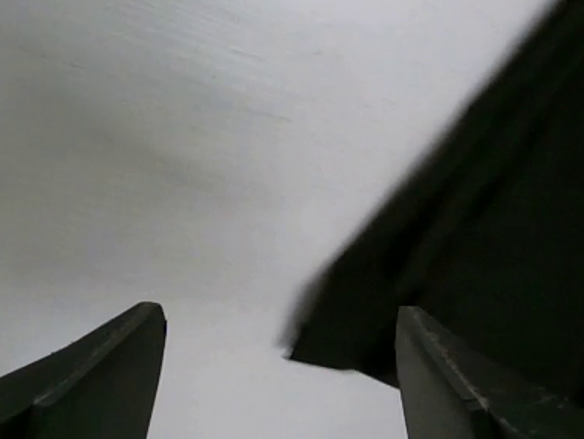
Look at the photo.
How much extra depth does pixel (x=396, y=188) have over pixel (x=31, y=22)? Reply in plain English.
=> About 75 mm.
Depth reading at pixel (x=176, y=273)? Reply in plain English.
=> I'd say 255 mm.
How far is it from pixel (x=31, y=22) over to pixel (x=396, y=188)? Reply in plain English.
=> Somewhere around 153 mm.
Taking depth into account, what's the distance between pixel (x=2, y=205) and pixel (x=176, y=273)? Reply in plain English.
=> About 73 mm.
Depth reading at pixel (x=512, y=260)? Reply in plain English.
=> The camera is 291 mm from pixel (x=512, y=260).
